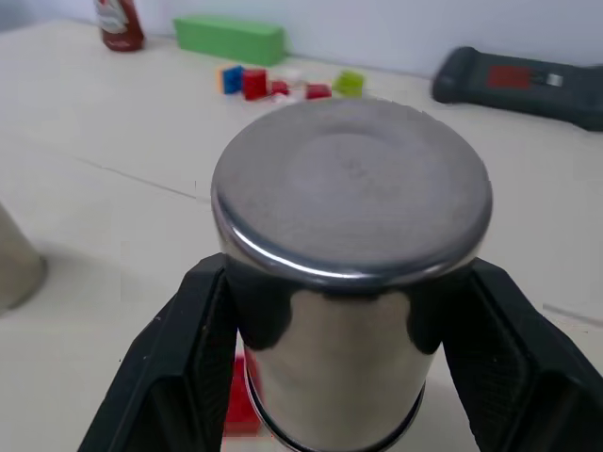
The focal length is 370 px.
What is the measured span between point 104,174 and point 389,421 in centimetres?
33.2

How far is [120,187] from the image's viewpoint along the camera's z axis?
1.052 feet

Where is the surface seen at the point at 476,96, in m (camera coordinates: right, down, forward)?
(0.213, -0.153, 0.437)

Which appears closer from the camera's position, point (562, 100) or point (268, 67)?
point (562, 100)

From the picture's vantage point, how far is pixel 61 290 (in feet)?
0.755

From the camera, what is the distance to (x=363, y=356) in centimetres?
6.7

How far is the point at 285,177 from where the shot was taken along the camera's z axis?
6.8 cm

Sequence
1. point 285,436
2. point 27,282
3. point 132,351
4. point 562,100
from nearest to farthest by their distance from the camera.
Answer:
point 132,351 < point 285,436 < point 27,282 < point 562,100

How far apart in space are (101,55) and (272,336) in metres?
0.678

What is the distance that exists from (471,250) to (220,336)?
0.048 m

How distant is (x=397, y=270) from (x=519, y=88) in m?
0.470

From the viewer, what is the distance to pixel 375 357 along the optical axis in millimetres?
67

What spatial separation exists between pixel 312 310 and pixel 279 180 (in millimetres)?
24

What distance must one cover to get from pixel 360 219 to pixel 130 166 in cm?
33.5

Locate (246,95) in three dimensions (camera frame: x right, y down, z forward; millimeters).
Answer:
(-63, -165, 470)

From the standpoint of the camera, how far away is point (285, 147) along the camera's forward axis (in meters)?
0.074

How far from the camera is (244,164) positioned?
71mm

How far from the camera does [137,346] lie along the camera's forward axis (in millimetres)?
62

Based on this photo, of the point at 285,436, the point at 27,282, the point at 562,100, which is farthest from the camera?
the point at 562,100

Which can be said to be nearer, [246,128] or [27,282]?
[246,128]

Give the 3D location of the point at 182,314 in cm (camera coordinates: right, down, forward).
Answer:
(-2.0, 1.6, 6.6)

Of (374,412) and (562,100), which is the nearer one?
(374,412)

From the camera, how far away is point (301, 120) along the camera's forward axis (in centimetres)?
8.0
